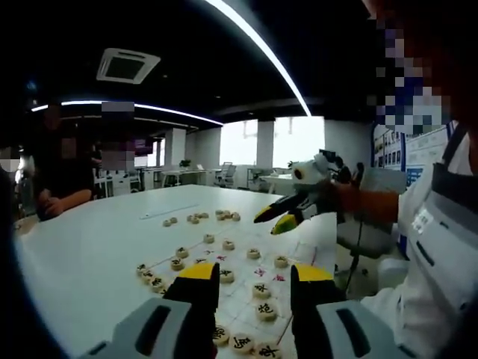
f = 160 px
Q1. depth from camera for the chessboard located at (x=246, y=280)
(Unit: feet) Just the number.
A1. 0.8

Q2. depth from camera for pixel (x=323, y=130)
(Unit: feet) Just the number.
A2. 13.4

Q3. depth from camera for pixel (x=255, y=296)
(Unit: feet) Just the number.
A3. 0.6

